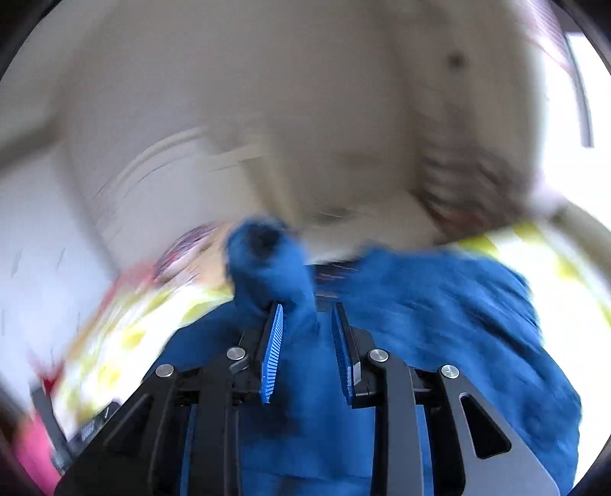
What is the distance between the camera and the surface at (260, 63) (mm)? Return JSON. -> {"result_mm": 772}
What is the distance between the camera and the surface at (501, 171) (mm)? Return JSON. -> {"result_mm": 396}
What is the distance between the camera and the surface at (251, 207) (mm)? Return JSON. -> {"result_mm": 1133}
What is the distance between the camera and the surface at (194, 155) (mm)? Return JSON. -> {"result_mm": 1012}
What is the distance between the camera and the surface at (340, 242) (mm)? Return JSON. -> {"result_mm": 820}
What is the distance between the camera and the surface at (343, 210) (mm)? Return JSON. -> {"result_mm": 1033}
